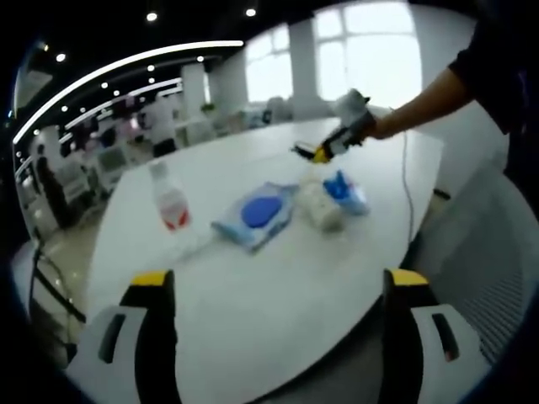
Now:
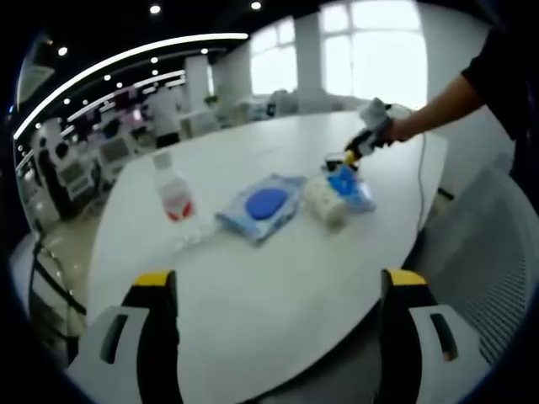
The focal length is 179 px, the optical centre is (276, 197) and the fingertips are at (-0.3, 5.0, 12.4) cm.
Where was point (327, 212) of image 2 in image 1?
[322, 217]
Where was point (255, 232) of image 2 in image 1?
[250, 240]
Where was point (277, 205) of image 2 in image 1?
[272, 213]
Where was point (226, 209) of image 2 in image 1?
[222, 217]
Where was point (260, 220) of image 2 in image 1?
[255, 228]
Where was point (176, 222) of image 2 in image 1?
[173, 231]
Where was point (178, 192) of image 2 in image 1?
[174, 201]
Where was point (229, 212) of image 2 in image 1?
[225, 221]
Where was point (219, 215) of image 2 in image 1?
[215, 223]
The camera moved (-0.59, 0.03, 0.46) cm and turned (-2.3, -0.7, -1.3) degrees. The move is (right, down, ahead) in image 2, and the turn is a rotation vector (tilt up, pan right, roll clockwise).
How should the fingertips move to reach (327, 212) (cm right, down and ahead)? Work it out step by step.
Same point in image 1: (322, 217)
Lens distortion: small
Without the rotation = (322, 217) rotated by (2.3, 0.7, 1.3) degrees = (324, 211)
Disparity in x = 324 − 327 = -3 px, too small to triangulate
Depth by eye ≈ 30.6 cm
Right of the camera ≈ 9.0 cm
Down from the camera ≈ 2.6 cm
From the fingertips = (right, down, depth) − fingertips = (9.0, 2.6, 30.6) − (-0.3, 5.0, 12.4) = (9.3, -2.4, 18.2) cm
Between the fingers? no
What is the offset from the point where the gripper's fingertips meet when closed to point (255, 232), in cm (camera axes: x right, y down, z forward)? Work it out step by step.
Same point in image 1: (250, 240)
Lens distortion: small
Without the rotation = (250, 240) rotated by (2.3, 0.7, 1.3) degrees = (252, 232)
Disparity in x = 252 − 255 = -3 px, too small to triangulate
Depth by eye ≈ 31.0 cm
Right of the camera = (x − centre x) × depth ÷ focal length = (255 − 276) × 31.0 ÷ 179 = -3.6 cm
Down from the camera = (y − centre y) × depth ÷ focal length = (232 − 197) × 31.0 ÷ 179 = 6.1 cm
From the fingertips = (right, down, depth) − fingertips = (-3.6, 6.1, 31.0) − (-0.3, 5.0, 12.4) = (-3.3, 1.1, 18.6) cm
Between the fingers? no
